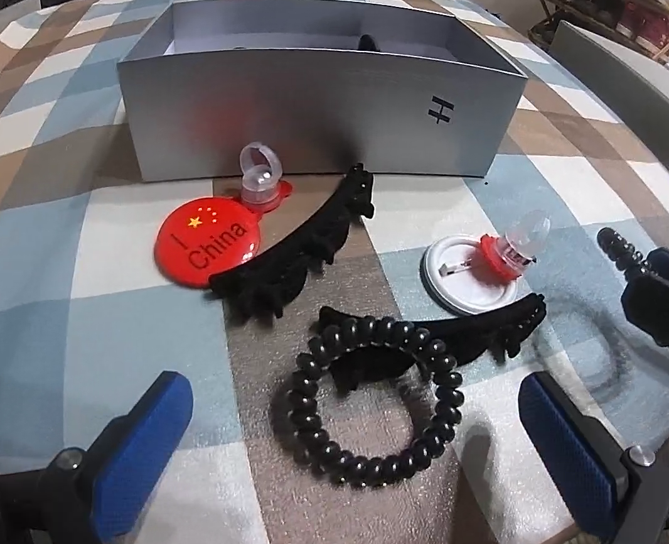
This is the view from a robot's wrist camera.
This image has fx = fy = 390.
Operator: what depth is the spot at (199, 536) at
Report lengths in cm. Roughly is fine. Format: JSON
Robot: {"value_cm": 9}
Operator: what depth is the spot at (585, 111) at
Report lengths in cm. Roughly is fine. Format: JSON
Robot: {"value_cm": 30}
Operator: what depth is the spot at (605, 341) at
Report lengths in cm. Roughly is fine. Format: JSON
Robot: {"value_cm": 14}
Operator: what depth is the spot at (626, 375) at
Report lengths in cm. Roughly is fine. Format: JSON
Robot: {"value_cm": 13}
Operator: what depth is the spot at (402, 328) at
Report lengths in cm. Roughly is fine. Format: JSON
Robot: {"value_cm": 11}
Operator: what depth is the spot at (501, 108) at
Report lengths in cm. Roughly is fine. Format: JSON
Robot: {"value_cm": 16}
